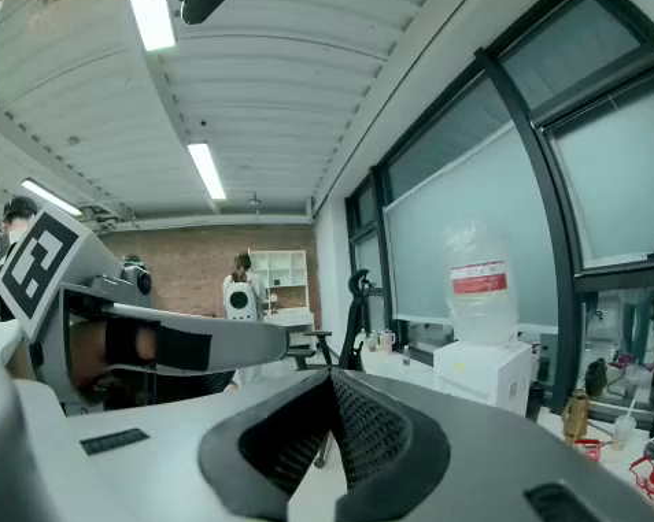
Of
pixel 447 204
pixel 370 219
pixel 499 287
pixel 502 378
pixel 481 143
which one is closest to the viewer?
pixel 502 378

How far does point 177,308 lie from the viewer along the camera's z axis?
3.215 meters

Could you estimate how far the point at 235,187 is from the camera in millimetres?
3008

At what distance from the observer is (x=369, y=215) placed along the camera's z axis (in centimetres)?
276.8

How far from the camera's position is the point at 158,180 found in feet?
7.628

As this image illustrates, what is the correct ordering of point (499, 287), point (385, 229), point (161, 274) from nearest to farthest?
point (499, 287)
point (385, 229)
point (161, 274)

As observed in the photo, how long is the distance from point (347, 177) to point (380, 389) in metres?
2.837

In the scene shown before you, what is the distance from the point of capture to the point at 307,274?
3.848 meters

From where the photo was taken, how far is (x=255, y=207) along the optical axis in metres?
3.737

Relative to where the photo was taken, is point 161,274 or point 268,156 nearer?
point 268,156

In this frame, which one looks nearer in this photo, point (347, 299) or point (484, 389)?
point (484, 389)

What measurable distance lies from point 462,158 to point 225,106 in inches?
80.73

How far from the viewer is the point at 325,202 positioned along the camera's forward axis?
3402 mm

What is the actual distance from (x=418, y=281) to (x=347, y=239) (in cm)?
153.2

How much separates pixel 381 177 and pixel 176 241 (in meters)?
3.650

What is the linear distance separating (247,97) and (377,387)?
7.334 feet

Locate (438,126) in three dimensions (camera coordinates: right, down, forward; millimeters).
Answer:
(914, -1131, 1433)

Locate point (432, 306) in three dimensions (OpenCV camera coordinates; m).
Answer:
(0.906, 0.383, 1.623)

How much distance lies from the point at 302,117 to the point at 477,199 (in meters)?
1.770

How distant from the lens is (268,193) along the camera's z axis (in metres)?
3.358

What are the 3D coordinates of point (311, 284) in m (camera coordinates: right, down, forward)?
(-0.285, 0.437, 3.847)

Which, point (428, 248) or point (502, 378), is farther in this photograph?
point (428, 248)

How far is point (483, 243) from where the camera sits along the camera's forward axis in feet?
1.956
